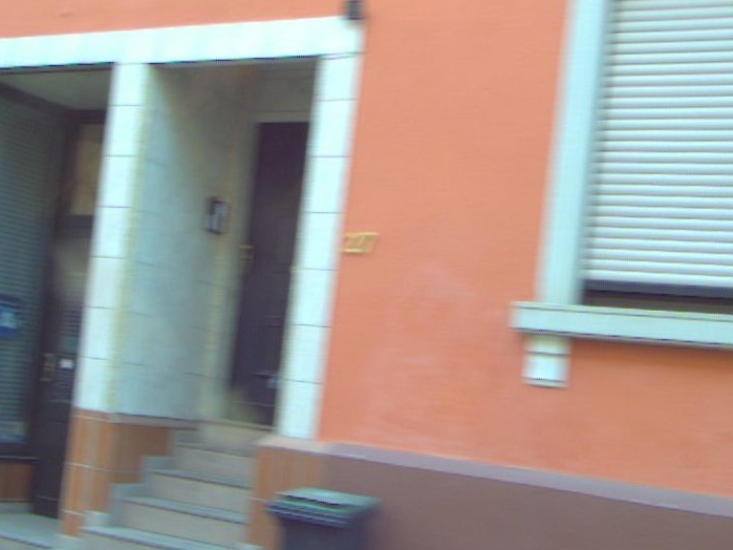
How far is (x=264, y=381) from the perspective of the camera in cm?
770

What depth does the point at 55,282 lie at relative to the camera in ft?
27.4

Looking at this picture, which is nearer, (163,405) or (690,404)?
(690,404)

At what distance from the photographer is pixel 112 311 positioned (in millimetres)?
6873

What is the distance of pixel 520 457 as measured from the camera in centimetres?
556

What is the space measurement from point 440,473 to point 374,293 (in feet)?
3.63

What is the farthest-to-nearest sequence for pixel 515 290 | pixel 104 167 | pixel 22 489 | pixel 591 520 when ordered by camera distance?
1. pixel 22 489
2. pixel 104 167
3. pixel 515 290
4. pixel 591 520

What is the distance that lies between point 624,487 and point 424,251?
5.60 feet

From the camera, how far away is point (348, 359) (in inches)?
241

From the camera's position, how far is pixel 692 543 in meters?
5.00

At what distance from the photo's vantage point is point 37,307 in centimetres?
825

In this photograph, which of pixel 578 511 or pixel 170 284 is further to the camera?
pixel 170 284

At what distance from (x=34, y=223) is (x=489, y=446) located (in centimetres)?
448

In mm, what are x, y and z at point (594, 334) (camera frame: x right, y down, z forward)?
(1177, 304, 5401)

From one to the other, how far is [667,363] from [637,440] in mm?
411

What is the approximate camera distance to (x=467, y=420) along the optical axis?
226 inches

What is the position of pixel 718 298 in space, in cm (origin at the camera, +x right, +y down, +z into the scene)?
(180, 12, 536)

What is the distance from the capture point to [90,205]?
27.6ft

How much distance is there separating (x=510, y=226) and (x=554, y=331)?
644 millimetres

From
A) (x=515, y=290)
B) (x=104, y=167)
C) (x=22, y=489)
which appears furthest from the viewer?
(x=22, y=489)

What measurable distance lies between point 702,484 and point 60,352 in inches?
204

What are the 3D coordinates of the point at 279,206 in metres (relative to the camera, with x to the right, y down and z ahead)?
(-0.65, -0.48, 7.85)

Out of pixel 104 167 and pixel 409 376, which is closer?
pixel 409 376
